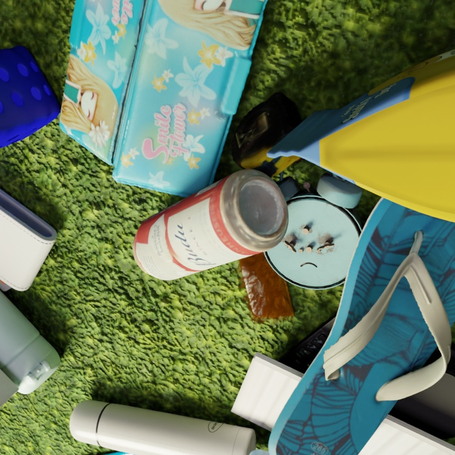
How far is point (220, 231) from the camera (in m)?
0.480
